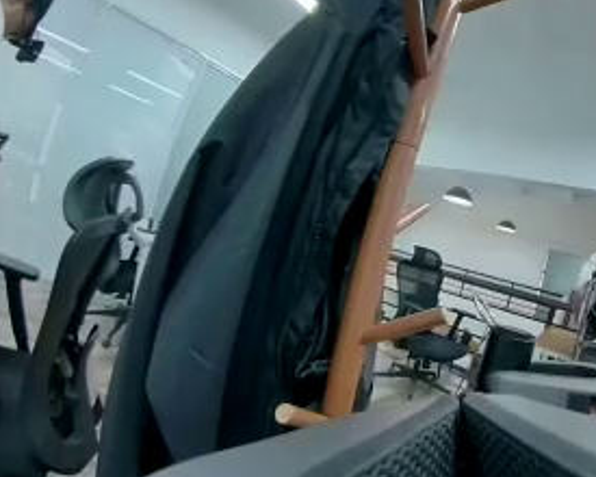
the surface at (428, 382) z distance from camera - 2.52 metres
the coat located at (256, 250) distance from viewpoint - 0.28 metres
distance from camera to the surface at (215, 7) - 3.42 metres
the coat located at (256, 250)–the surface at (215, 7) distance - 4.12 metres
